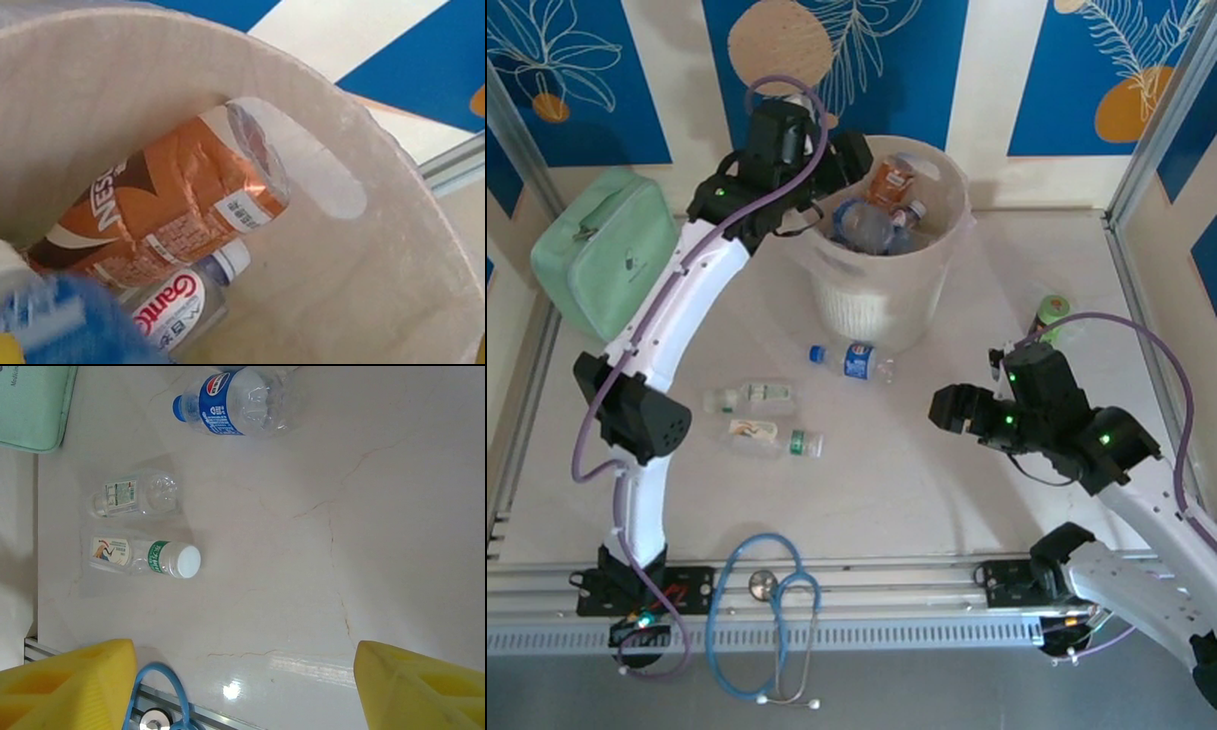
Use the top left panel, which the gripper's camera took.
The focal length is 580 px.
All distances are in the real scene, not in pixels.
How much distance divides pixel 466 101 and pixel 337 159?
413 mm

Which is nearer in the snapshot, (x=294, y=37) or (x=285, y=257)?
(x=285, y=257)

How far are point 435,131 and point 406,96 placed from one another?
11.1 cm

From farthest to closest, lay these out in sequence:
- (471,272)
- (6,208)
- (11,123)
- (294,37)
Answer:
(294,37), (6,208), (471,272), (11,123)

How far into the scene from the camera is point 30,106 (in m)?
0.207

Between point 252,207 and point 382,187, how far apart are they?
69 mm

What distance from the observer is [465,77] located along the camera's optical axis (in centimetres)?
57.9

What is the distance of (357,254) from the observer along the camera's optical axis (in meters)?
0.292

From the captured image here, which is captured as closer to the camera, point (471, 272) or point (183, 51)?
point (183, 51)

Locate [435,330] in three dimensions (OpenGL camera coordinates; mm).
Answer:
(88, -67, -268)

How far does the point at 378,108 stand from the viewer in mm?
614

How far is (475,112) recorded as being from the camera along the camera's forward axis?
655mm

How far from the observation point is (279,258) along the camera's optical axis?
31.8 centimetres

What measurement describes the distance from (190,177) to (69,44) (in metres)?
0.077

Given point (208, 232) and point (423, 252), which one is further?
point (423, 252)

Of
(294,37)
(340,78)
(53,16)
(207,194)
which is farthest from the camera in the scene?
(340,78)

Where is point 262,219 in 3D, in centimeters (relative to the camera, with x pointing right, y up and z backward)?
(0.8, -1.5, -24.7)

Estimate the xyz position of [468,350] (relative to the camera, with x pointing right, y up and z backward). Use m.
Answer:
(0.098, -0.073, -0.256)

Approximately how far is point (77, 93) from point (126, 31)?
0.034 meters

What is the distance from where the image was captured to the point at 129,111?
0.248 m

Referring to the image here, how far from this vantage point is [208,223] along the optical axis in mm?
244

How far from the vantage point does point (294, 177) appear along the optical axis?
288 mm

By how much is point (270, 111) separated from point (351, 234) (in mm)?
78
